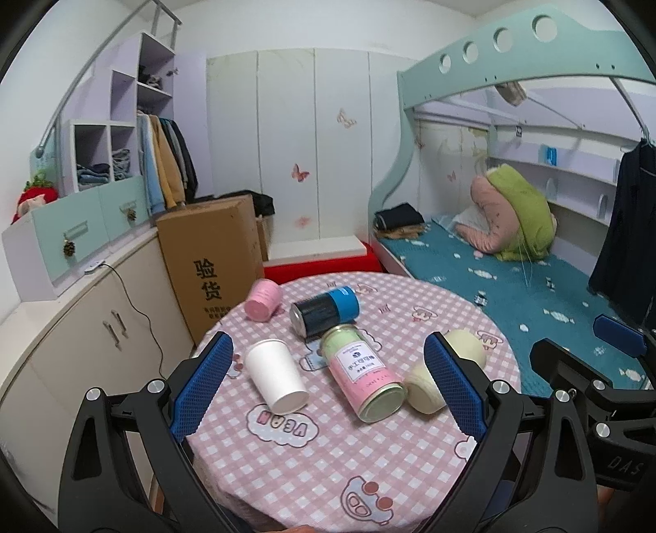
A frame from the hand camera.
> Of point (326, 160) and point (366, 316), is the latter farther from the camera? Return JSON.
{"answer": false}
> Of point (280, 194) and point (222, 386), is the latter farther from the camera? Return JSON.
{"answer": false}
> Of point (236, 387) and point (301, 262), is the latter farther from the camera? Return JSON.
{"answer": true}
> What is the depth value of point (196, 345) (cm)? Return JSON.
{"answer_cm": 130}
